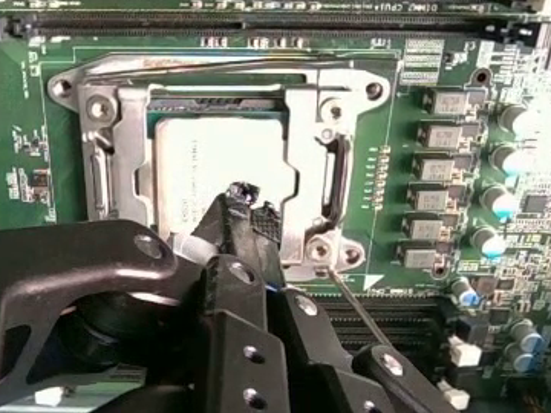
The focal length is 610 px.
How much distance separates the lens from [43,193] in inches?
7.61

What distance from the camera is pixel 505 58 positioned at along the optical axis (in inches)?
7.62

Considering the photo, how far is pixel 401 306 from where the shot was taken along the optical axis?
22.3cm

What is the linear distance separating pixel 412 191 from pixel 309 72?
0.052 meters

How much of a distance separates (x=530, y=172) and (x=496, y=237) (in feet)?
0.076

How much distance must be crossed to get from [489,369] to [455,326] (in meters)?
0.036

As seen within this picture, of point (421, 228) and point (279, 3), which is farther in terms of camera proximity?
point (421, 228)

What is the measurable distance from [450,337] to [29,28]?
0.170 metres

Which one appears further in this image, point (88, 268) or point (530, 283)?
point (530, 283)

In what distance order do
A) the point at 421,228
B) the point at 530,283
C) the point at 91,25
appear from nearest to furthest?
the point at 91,25
the point at 421,228
the point at 530,283

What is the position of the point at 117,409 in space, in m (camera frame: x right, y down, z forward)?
(-0.021, 0.027, 0.078)

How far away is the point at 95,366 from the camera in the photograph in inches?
4.19

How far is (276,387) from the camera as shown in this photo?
87 mm

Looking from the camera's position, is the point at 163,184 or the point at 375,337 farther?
the point at 375,337

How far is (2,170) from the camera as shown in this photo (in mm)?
189

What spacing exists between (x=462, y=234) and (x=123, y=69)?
0.408 feet

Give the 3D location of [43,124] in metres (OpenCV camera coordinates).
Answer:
(-0.073, -0.026, 0.185)

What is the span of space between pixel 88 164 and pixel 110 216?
1.8cm

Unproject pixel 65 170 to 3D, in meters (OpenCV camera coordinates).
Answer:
(-0.068, -0.012, 0.191)

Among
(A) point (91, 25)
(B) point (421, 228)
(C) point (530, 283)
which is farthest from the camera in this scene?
(C) point (530, 283)

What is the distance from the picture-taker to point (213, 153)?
0.612ft

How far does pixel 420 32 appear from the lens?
0.187 metres

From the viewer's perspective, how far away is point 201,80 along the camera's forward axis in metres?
0.184
